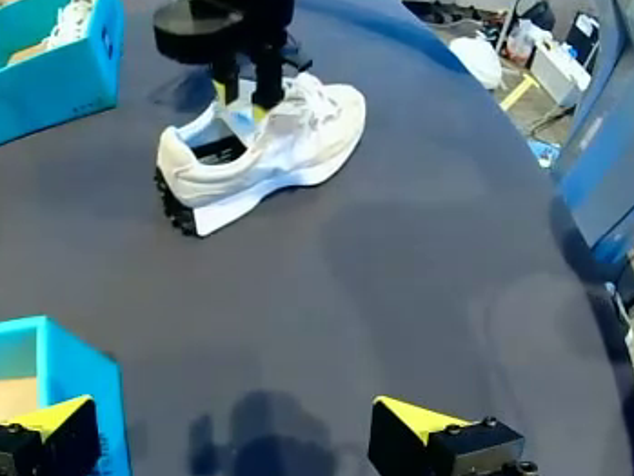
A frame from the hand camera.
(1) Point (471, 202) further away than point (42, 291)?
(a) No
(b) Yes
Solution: (b) Yes
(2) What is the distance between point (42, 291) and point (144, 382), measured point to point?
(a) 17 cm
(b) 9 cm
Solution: (a) 17 cm
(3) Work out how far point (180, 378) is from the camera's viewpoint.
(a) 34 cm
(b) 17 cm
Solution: (a) 34 cm
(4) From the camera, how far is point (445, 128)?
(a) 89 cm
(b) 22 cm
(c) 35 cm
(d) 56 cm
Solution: (d) 56 cm
